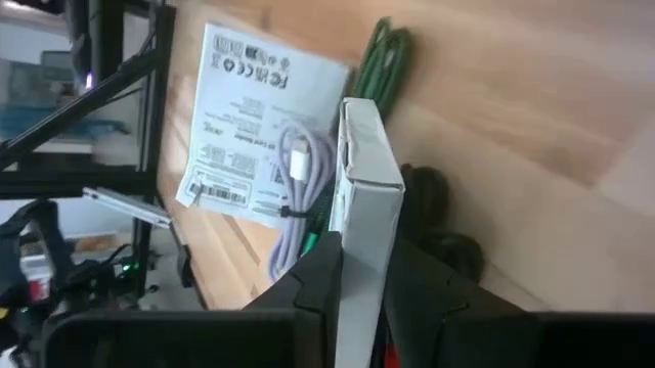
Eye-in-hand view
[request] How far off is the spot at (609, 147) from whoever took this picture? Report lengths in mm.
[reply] The estimated depth of the spot at (609, 147) from the camera is 107 millimetres.
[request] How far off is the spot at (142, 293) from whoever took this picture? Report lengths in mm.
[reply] The estimated depth of the spot at (142, 293) from the camera is 699 millimetres.
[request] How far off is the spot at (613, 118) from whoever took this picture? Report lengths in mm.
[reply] The estimated depth of the spot at (613, 118) from the camera is 106 millimetres.
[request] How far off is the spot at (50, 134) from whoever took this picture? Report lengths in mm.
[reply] The estimated depth of the spot at (50, 134) from the camera is 476 millimetres.
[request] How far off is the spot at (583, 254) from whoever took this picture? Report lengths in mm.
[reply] The estimated depth of the spot at (583, 254) from the camera is 113 millimetres.
